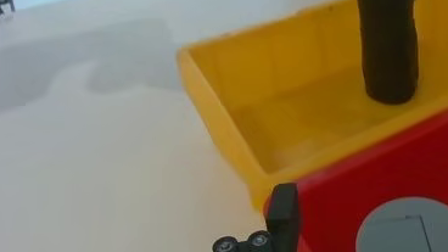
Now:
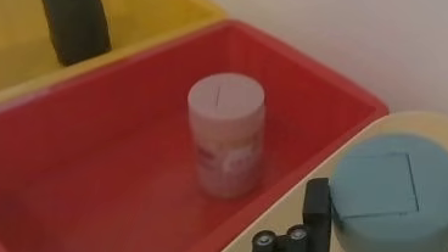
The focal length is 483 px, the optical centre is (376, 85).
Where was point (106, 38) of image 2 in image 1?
[416, 71]
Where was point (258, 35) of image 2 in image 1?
out of view
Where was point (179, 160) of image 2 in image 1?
out of view
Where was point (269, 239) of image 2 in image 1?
on the gripper
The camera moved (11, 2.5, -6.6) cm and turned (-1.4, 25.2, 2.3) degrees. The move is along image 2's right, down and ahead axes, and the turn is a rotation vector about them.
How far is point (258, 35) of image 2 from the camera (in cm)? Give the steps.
Match in image 1: out of view, so can't triangulate
Depth by eye ≈ 41.7 cm
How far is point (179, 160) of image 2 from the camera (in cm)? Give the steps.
Match in image 1: out of view, so can't triangulate
Depth by eye ≈ 37.5 cm
